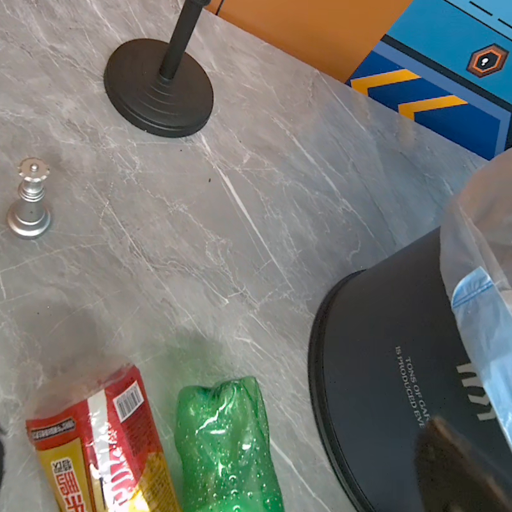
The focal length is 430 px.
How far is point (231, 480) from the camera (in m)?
0.244
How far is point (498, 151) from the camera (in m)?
0.661
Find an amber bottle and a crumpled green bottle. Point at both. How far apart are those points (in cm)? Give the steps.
Amber bottle: at (104, 475), depth ≈ 21.5 cm
Crumpled green bottle: at (231, 475), depth ≈ 24.6 cm
Offset across the image ≈ 6.7 cm
Depth offset = 24.6 − 21.5 = 3.1 cm
Distance = √(offset across the image² + depth offset²) = √(6.7² + 3.1²) = 7.4 cm
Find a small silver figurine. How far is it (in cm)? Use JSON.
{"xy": [32, 199], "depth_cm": 29.1}
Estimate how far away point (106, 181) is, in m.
0.373
